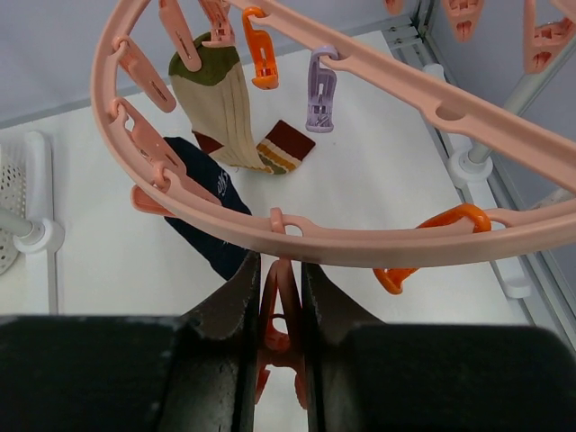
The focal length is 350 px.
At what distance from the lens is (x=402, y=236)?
10.3cm

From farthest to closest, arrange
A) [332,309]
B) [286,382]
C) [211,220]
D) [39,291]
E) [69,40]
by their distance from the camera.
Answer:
[69,40]
[39,291]
[286,382]
[211,220]
[332,309]

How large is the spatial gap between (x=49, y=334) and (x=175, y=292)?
464mm

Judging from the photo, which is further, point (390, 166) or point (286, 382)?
point (390, 166)

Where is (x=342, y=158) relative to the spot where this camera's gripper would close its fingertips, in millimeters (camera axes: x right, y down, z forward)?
(81, -102, 373)

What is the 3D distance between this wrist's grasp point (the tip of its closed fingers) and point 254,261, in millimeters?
23

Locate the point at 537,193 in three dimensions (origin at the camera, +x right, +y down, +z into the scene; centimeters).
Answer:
(32.9, -3.0, 46.2)

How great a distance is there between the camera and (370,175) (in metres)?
0.508

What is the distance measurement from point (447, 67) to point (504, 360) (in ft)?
2.132

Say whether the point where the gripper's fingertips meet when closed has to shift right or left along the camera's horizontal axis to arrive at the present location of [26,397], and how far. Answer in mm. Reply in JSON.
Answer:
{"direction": "left", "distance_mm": 20}

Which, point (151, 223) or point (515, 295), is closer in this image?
point (515, 295)

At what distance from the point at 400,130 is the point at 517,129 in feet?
1.490

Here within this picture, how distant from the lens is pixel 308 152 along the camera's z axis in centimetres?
52.6

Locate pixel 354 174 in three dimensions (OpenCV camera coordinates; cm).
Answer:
(9.4, -6.0, 51.1)

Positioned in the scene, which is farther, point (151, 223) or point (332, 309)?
point (151, 223)

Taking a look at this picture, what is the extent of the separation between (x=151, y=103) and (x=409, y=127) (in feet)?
1.397

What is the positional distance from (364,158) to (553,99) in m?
0.235

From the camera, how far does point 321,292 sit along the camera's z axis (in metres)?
0.098

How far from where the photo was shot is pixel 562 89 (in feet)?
1.311

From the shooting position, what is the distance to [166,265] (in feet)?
1.592

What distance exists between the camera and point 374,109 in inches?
21.66

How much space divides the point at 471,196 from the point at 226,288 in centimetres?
46.3

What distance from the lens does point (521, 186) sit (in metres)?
0.481

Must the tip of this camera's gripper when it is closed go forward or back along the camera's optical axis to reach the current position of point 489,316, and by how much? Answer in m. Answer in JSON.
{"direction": "forward", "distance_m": 0.271}

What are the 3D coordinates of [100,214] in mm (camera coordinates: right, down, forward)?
(-284, -2, 526)

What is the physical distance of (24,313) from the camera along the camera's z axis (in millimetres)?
475

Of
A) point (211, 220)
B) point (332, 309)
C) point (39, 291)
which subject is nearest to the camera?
point (332, 309)
